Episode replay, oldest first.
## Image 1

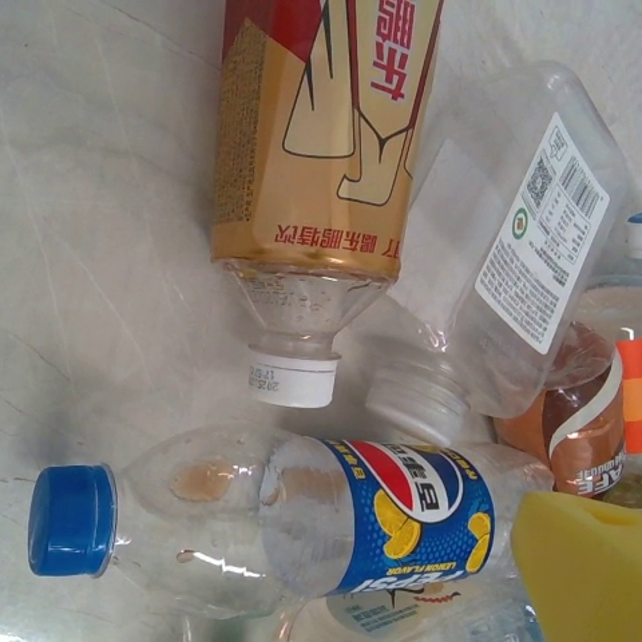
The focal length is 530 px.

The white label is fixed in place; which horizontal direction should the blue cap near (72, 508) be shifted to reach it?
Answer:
right
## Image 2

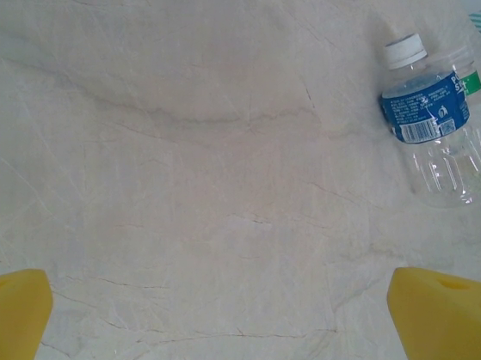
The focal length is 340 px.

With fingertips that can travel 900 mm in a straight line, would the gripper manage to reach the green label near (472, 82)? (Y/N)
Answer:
Y
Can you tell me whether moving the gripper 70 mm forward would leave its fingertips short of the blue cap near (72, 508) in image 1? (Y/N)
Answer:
N
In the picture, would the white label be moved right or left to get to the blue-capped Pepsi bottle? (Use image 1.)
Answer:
left
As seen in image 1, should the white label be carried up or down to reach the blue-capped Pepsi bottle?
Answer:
down
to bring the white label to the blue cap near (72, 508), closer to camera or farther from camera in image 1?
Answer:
closer
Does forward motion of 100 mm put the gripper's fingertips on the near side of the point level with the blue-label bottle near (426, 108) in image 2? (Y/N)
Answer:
Y
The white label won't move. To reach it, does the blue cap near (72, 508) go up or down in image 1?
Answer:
up
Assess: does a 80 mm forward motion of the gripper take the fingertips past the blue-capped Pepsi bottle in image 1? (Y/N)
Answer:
Y
